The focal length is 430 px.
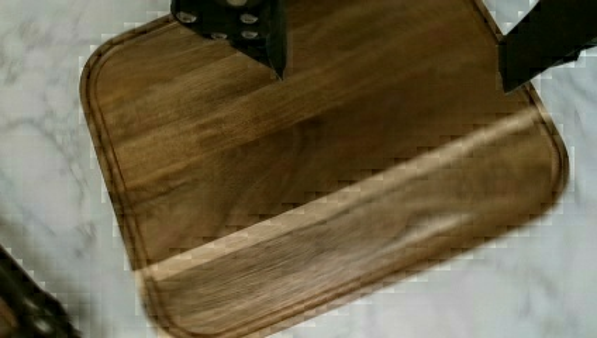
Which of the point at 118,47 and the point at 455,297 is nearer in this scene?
the point at 455,297

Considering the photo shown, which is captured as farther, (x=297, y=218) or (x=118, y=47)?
(x=118, y=47)

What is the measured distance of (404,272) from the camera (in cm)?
37.6

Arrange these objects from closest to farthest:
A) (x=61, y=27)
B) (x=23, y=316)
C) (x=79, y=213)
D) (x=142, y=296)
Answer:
(x=23, y=316)
(x=142, y=296)
(x=79, y=213)
(x=61, y=27)

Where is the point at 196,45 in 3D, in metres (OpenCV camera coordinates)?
(-0.105, -0.116, 0.423)

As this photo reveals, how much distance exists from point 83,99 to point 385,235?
30.7 cm

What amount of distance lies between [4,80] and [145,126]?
161 mm

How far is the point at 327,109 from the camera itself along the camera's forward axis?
0.41m

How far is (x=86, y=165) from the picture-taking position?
0.41 m

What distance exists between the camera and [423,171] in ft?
1.29

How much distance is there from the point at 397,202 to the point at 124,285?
253 millimetres

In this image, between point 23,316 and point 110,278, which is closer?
point 23,316

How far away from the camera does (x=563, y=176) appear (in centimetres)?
39.4

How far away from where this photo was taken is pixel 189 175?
394mm

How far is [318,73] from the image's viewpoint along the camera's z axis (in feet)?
1.36

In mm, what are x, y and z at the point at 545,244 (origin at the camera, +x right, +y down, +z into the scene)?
(214, 71, 388)

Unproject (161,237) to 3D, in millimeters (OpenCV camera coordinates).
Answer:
(-125, 63, 380)

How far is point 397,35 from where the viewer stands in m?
0.42

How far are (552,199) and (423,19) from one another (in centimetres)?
20.7

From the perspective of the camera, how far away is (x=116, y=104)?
410 mm

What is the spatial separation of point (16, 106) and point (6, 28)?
88 mm

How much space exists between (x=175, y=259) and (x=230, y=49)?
0.665 feet

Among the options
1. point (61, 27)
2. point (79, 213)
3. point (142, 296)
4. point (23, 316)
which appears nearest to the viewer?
point (23, 316)
